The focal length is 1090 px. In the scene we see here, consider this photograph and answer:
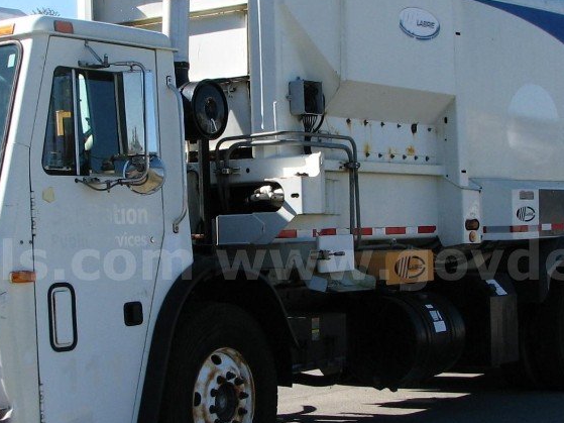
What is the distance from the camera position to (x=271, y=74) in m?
7.51

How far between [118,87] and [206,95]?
122cm

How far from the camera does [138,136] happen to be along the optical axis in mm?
5822

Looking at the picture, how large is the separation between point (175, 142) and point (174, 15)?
1064 millimetres

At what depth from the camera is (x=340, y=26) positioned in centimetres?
809

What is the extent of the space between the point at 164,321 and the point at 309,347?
5.76 feet

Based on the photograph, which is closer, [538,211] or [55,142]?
[55,142]

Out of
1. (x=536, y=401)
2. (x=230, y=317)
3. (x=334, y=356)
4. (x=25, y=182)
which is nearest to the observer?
(x=25, y=182)

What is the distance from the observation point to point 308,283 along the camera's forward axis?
24.6ft

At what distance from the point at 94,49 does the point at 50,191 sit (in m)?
0.86

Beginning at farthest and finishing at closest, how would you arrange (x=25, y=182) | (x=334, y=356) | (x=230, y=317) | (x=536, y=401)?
(x=536, y=401), (x=334, y=356), (x=230, y=317), (x=25, y=182)

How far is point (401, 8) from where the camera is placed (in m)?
8.71

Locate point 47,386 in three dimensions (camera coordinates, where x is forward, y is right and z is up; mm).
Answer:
(5379, -1166, -870)

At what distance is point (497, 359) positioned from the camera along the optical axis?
9934 millimetres

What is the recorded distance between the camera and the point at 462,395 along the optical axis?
1078 cm

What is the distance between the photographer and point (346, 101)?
8.18 m

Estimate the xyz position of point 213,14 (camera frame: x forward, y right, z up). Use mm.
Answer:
(7872, -499, 1429)

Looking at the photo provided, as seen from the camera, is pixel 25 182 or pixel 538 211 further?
pixel 538 211

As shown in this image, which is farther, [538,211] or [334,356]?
[538,211]

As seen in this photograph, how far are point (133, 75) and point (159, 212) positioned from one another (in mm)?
831

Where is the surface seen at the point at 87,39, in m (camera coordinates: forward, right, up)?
(5.81, -1.05, 0.92)

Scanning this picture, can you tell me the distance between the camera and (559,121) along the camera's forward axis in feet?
35.6

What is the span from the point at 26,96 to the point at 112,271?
1.05 metres
